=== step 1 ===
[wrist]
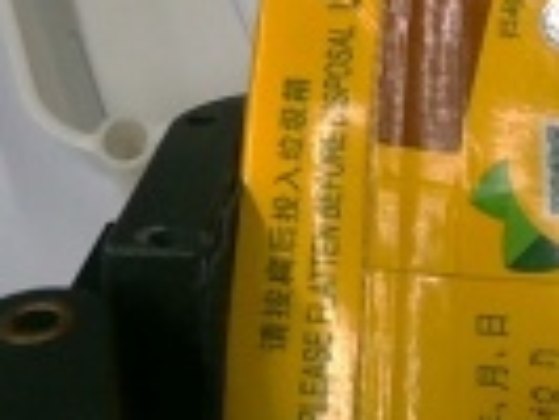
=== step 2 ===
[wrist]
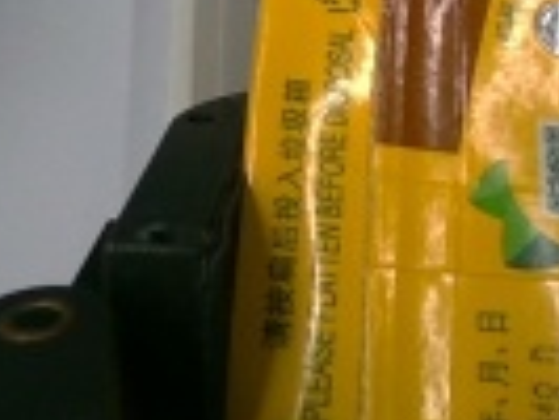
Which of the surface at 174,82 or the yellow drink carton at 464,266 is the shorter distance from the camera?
the yellow drink carton at 464,266
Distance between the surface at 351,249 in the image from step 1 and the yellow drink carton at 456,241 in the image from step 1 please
0.009 metres
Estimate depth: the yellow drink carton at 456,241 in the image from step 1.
0.082 metres
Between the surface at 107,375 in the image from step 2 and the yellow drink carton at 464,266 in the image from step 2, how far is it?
0.033 metres
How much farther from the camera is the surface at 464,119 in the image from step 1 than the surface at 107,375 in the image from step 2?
0.021 metres
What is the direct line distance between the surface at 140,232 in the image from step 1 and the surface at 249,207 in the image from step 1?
0.014 metres
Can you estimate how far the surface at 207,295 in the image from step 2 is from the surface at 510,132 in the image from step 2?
0.032 metres
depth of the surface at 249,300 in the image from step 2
0.083 metres
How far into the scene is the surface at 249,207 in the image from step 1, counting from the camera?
0.086 metres
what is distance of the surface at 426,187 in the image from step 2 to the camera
0.083 metres
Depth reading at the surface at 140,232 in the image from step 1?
0.075 metres
